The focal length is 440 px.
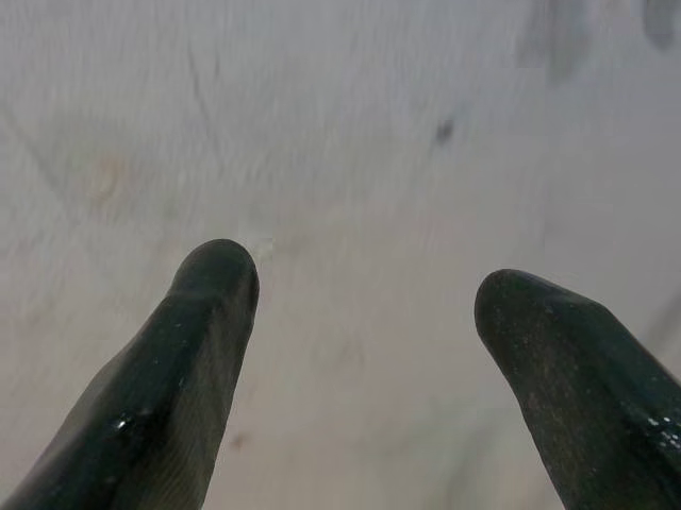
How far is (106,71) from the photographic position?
0.541 feet

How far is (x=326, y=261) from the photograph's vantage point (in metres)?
0.223

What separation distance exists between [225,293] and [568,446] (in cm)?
6.5

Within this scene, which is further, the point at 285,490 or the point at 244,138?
the point at 285,490

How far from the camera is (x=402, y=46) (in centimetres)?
17.2

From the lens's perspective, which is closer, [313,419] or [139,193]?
[139,193]

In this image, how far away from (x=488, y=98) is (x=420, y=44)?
3.9 centimetres

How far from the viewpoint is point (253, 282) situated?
0.102 metres

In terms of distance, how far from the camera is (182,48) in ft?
0.536

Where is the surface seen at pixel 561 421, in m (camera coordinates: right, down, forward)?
(0.037, 0.028, 0.073)

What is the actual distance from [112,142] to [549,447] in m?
0.186

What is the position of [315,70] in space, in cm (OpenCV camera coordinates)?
(-1.2, -7.3, 17.3)

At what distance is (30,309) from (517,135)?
0.829ft

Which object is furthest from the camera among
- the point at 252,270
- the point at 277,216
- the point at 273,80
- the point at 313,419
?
the point at 313,419

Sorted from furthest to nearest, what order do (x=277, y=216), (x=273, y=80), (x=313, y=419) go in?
1. (x=313, y=419)
2. (x=277, y=216)
3. (x=273, y=80)

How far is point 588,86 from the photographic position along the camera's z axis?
0.190 m

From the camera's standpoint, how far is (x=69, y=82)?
0.544ft

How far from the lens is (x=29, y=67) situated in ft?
0.532

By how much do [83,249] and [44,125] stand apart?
0.190 ft

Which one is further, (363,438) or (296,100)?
(363,438)

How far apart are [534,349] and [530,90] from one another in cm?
14.6

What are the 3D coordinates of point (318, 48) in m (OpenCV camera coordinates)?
(-0.010, -0.080, 0.169)

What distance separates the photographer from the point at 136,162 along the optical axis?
18.5 centimetres
